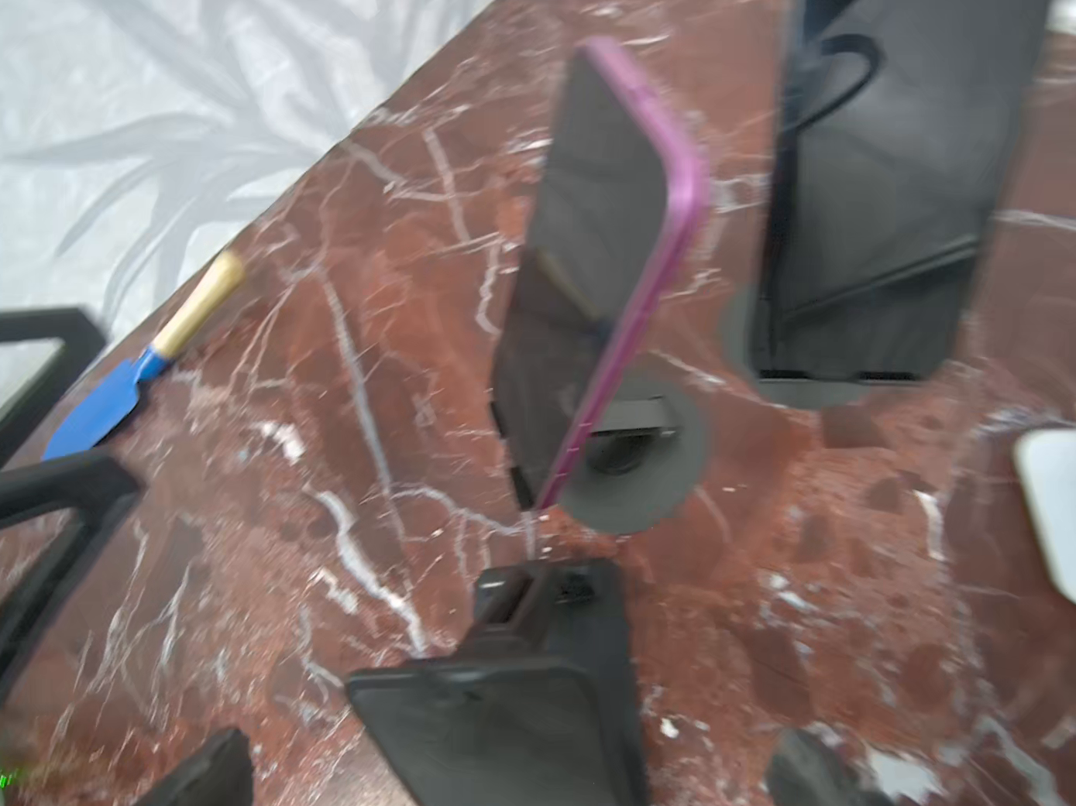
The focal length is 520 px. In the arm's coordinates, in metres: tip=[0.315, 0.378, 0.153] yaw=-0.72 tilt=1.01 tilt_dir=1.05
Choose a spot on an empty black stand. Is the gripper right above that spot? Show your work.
Empty black stand: pixel (529, 725)
Where the gripper would land: (570, 759)
Gap right in the image ≈ -0.008 m
Gap up in the image ≈ 0.008 m
Image right, in the arm's axes = (cos(yaw), sin(yaw)) = (cos(-0.72), sin(-0.72)) = (0.752, -0.659)
Image up, in the arm's axes = (-sin(yaw), cos(yaw)) = (0.659, 0.752)
Move = gap right * image right + gap up * image up = -0.008 * (0.752, -0.659) + 0.008 * (0.659, 0.752) = (-0.001, 0.011) m
New position = tip + move = (0.315, 0.378) + (-0.001, 0.011) = (0.314, 0.389) m
Distance to move = sqrt((-0.001)^2 + 0.011^2) = 0.011 m
Lined up (within 0.02 m)? 0.011 < 0.02, so yes
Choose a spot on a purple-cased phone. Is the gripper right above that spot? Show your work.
Purple-cased phone: pixel (600, 250)
Where the gripper would land: (570, 759)
Gap right in the image ≈ 0.027 m
Gap up in the image ≈ 0.115 m
Image right, in the arm's axes = (cos(yaw), sin(yaw)) = (cos(-0.72), sin(-0.72)) = (0.752, -0.659)
Image up, in the arm's axes = (-sin(yaw), cos(yaw)) = (0.659, 0.752)
Move = gap right * image right + gap up * image up = 0.027 * (0.752, -0.659) + 0.115 * (0.659, 0.752) = (0.096, 0.069) m
New position = tip + move = (0.315, 0.378) + (0.096, 0.069) = (0.411, 0.447) m
Distance to move = sqrt(0.096^2 + 0.069^2) = 0.118 m
Lined up (within 0.02 m)? 0.118 >= 0.02, so no
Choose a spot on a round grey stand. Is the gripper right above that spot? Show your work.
Round grey stand: pixel (641, 474)
Where the gripper would land: (570, 759)
Gap right in the image ≈ 0.025 m
Gap up in the image ≈ 0.117 m
Image right, in the arm's axes = (cos(yaw), sin(yaw)) = (cos(-0.72), sin(-0.72)) = (0.752, -0.659)
Image up, in the arm's axes = (-sin(yaw), cos(yaw)) = (0.659, 0.752)
Move = gap right * image right + gap up * image up = 0.025 * (0.752, -0.659) + 0.117 * (0.659, 0.752) = (0.096, 0.072) m
New position = tip + move = (0.315, 0.378) + (0.096, 0.072) = (0.411, 0.450) m
Distance to move = sqrt(0.096^2 + 0.072^2) = 0.120 m
Lined up (within 0.02 m)? 0.120 >= 0.02, so no
